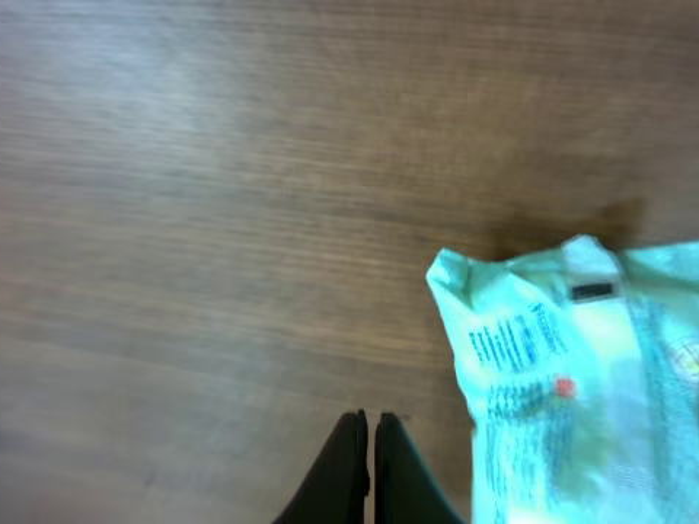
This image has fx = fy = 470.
* **camera distance the spot at (211,437) minus the spot at (463,240):** 0.046 m
* **sensor-to-spot at (677,58) distance:** 0.122 m
* **nearer item, the spot at (112,70) vs the spot at (622,427):** The spot at (622,427)
* **the spot at (277,338) distance to camera:** 0.175 m
* **the spot at (19,82) z distance from camera:** 0.165 m
* **line length the spot at (277,338) to the spot at (622,427):** 0.113 m
